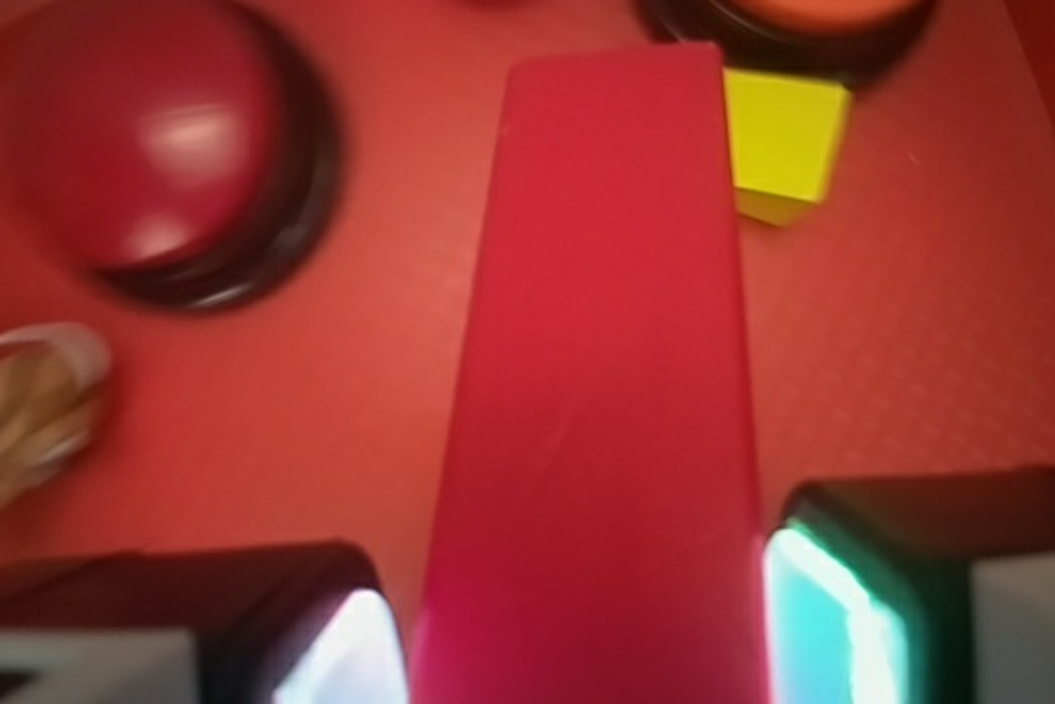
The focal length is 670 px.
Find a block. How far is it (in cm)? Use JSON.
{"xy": [786, 119], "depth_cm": 16.0}
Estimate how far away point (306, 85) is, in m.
0.181
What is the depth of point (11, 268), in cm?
18.6
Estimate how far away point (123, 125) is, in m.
0.157
